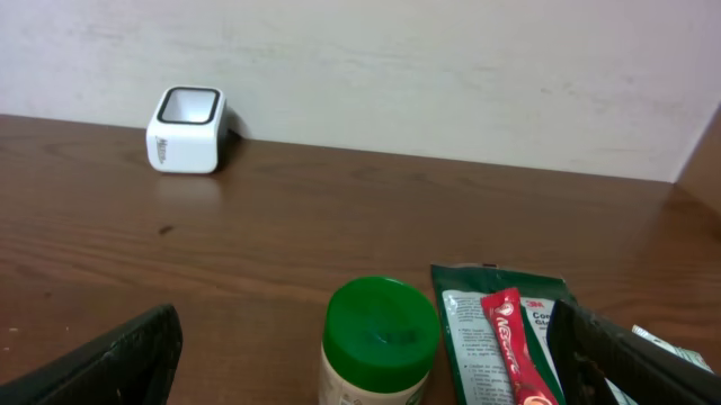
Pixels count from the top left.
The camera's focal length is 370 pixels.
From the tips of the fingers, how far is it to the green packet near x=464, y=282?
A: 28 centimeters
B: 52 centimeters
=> A
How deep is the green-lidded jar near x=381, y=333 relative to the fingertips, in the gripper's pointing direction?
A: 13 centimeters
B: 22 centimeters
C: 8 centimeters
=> C
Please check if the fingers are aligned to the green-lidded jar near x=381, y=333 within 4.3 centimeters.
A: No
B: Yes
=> A
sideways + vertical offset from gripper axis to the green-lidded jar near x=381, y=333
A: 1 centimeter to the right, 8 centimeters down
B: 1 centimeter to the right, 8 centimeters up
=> A
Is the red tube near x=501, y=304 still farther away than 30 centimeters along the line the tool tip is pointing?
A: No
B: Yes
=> A
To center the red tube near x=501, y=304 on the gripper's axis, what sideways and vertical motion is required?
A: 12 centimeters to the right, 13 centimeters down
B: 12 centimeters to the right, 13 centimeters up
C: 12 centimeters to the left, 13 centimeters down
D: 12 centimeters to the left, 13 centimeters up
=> A
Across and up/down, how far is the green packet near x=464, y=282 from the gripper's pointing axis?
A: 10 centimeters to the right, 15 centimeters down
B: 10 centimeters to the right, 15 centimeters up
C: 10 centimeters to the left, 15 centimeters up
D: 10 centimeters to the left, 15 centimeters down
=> A
